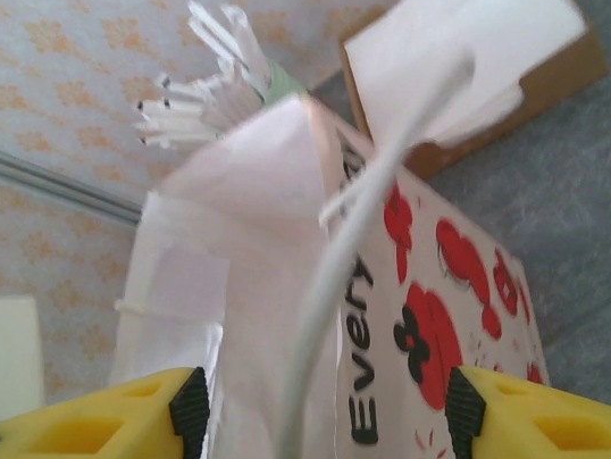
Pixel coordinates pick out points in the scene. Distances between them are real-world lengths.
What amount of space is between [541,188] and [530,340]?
0.431ft

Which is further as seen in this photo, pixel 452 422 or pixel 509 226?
pixel 509 226

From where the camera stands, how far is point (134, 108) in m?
0.685

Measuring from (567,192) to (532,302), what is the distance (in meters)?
0.093

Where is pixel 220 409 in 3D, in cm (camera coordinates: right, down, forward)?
(-4.7, 10.0, 25.1)

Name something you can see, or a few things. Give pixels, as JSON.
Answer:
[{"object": "white string handle", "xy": [343, 259]}]

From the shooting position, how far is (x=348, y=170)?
0.561 feet

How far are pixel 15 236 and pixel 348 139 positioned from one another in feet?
2.477

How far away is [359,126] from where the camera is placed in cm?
45.4

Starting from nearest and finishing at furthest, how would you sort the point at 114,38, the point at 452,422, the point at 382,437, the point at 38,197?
the point at 452,422
the point at 382,437
the point at 114,38
the point at 38,197

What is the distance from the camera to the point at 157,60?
612mm

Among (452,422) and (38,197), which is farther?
(38,197)

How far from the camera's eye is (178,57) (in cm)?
60.7

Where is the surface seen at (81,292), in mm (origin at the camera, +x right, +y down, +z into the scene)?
(-392, 110, 792)

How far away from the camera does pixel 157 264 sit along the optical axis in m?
0.234

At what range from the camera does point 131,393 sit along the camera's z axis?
0.079 m

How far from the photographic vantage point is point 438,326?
199mm

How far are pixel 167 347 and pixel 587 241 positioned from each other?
0.301 m
